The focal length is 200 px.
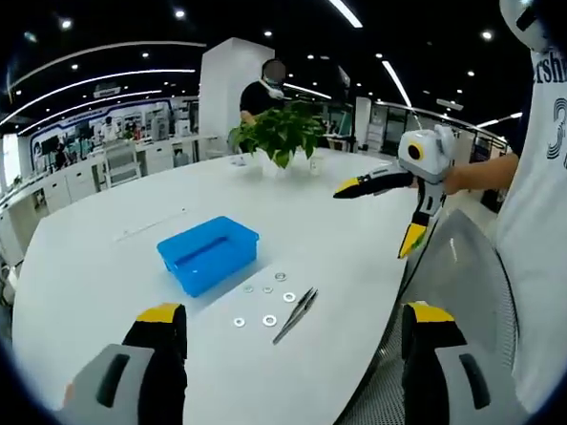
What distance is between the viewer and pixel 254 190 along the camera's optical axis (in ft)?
2.396

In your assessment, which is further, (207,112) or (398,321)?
(207,112)

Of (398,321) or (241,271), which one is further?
(241,271)

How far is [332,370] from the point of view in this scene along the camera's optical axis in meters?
0.187

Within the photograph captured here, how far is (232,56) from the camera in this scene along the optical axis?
247.5 centimetres

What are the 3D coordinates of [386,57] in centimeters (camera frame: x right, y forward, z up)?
(188.6, 259.2, 295.3)

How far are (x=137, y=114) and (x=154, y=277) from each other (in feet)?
18.062

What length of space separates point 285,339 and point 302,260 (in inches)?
7.02

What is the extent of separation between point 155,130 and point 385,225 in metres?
3.623

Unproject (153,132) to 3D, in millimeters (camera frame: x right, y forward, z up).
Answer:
(-2260, 2750, 1387)

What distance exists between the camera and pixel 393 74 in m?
3.221

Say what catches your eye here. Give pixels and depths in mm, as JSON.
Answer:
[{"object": "container", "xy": [208, 250], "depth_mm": 396}]

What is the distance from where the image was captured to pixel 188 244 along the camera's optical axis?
374 millimetres

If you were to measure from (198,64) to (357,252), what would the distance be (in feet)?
17.431

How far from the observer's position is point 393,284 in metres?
0.323

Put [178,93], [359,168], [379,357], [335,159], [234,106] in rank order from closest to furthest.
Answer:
1. [379,357]
2. [359,168]
3. [335,159]
4. [234,106]
5. [178,93]

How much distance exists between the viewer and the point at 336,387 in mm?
164

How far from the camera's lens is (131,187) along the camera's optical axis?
74.5cm
